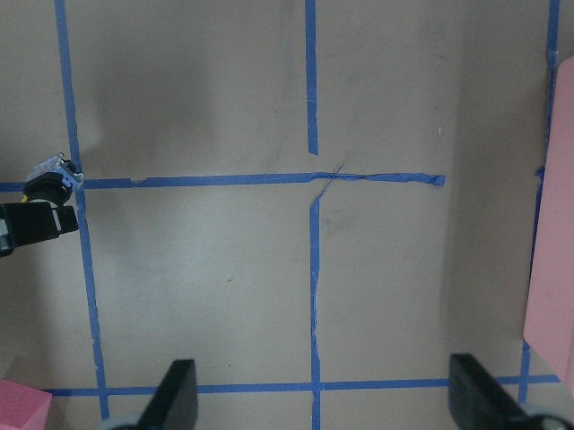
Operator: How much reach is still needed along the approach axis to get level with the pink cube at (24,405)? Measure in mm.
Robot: About 274 mm, forward only.
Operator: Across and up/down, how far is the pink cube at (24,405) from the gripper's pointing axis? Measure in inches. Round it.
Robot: Shift 12 in to the left and 7 in down.
